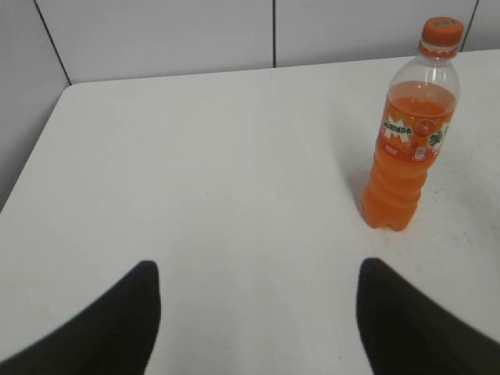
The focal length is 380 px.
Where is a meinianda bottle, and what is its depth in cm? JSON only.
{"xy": [408, 148], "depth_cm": 36.9}
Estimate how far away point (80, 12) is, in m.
0.665
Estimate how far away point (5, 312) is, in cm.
39.8
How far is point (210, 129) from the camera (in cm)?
61.1
